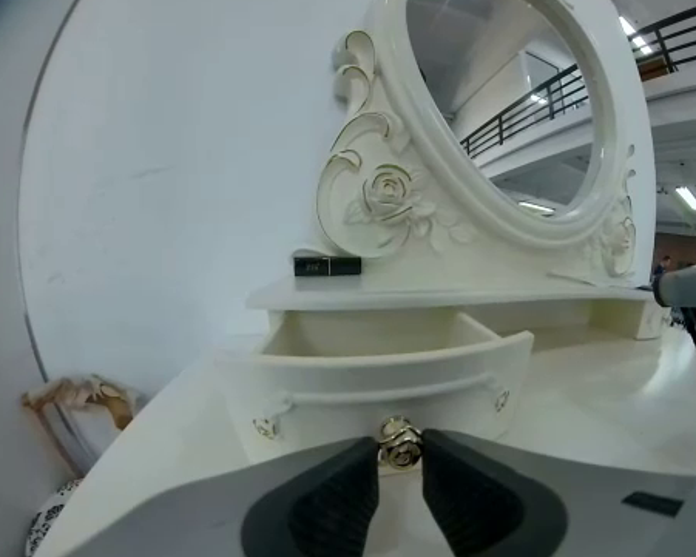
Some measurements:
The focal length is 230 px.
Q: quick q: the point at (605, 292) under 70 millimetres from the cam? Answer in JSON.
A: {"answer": false}
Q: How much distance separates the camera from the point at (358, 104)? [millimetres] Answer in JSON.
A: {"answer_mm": 259}
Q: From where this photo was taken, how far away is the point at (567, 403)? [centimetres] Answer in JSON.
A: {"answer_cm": 13}
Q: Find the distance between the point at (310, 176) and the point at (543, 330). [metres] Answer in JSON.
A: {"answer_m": 0.40}
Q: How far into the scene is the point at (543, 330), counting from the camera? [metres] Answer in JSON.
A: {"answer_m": 0.28}
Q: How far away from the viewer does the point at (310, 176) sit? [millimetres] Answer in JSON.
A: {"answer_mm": 278}
